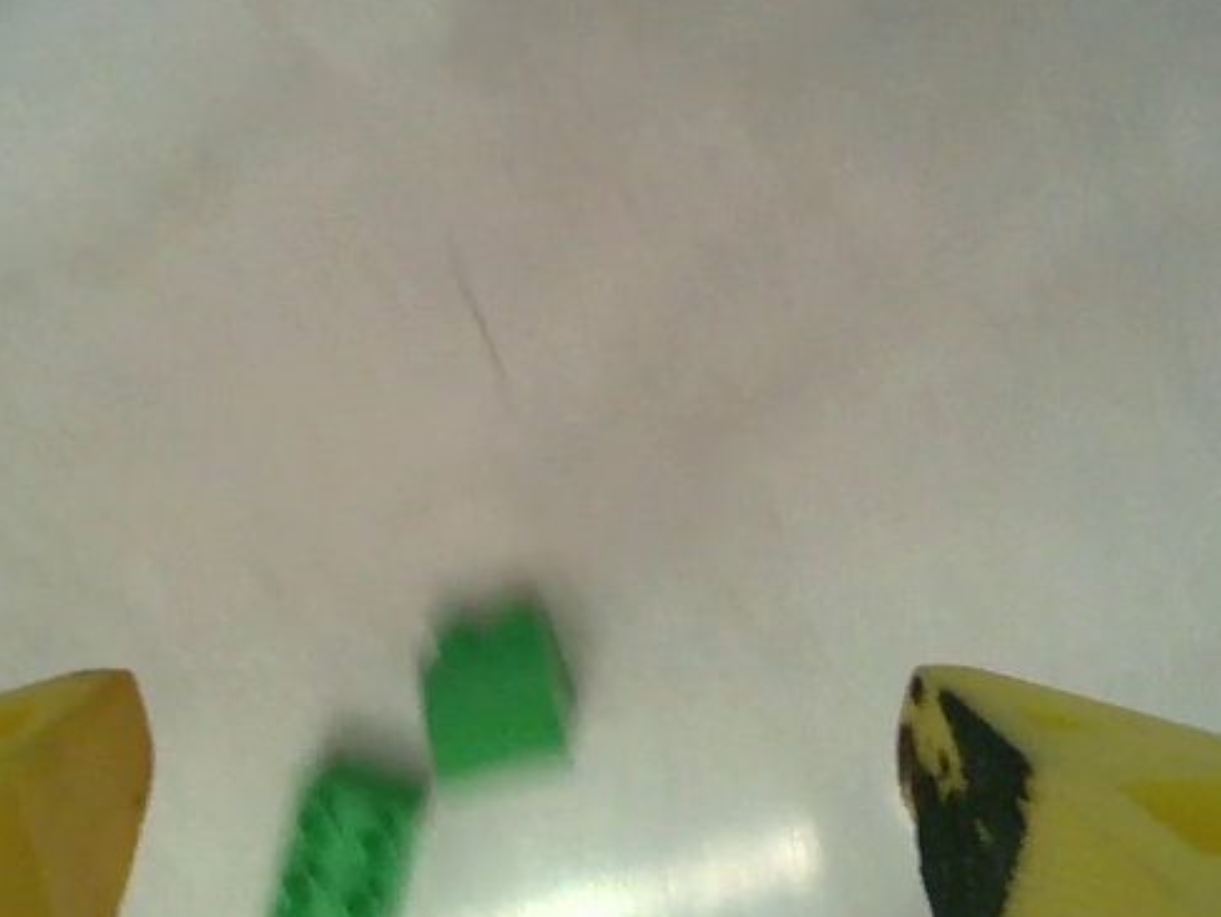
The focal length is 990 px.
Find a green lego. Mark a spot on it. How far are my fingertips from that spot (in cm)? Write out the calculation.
Where the fingertips would meet: at (521, 720), depth ≈ 9.3 cm
Green lego: at (498, 689), depth ≈ 23.0 cm
Forward = object depth − fingertip depth = 23.0 − 9.3 = 13.7 cm
Right of the fingertips ≈ -0.3 cm
Down from the fingertips ≈ 4.5 cm
Straight-line distance = √(forward² + right² + down²) = √(13.7² + (-0.3)² + 4.5²) = 14.4 cm
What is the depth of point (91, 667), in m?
0.274
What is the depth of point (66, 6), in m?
0.281
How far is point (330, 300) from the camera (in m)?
0.266
